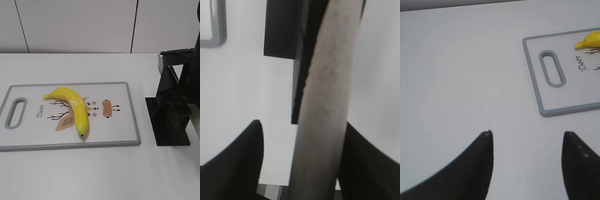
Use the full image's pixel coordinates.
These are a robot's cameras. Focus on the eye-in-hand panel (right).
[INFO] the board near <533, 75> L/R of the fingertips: right
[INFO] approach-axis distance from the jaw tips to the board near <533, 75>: 338 mm
